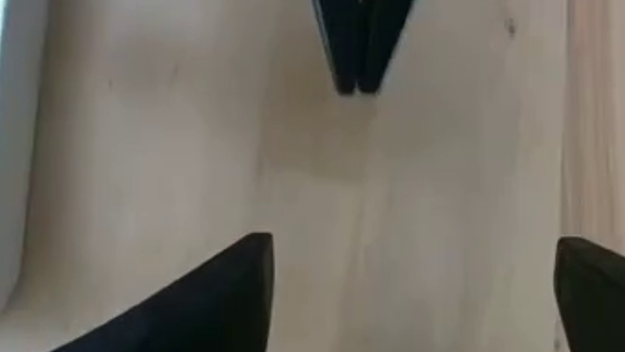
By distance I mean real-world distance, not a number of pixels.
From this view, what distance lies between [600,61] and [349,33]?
199mm

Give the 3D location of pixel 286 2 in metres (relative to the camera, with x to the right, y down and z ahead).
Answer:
(-0.011, -0.076, 0.257)

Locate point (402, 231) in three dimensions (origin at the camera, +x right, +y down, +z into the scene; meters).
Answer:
(0.039, 0.024, 0.253)

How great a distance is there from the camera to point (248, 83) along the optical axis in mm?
249

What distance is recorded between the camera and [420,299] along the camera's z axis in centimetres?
25.0

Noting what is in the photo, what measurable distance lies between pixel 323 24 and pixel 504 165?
156 mm

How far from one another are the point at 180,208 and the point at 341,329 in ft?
0.265

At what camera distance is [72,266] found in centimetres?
22.6

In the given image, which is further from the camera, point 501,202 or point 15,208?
point 501,202

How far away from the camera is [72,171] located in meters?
0.231

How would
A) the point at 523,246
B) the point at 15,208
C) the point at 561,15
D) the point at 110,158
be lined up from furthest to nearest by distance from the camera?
1. the point at 561,15
2. the point at 523,246
3. the point at 110,158
4. the point at 15,208

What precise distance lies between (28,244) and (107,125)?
52 millimetres

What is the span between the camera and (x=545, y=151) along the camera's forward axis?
0.272 meters

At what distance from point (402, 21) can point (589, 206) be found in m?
0.178

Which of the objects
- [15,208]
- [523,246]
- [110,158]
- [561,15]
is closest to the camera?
[15,208]

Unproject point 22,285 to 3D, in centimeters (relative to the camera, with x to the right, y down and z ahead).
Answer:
(-10.5, 3.9, 22.2)

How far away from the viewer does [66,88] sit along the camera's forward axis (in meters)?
0.235

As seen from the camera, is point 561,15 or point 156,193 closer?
point 156,193

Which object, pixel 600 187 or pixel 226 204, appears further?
pixel 600 187

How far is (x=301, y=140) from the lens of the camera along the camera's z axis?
0.820ft

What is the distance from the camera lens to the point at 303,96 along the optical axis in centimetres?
25.3

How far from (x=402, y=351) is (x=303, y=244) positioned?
2.37 inches

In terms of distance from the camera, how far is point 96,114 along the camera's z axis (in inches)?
9.29
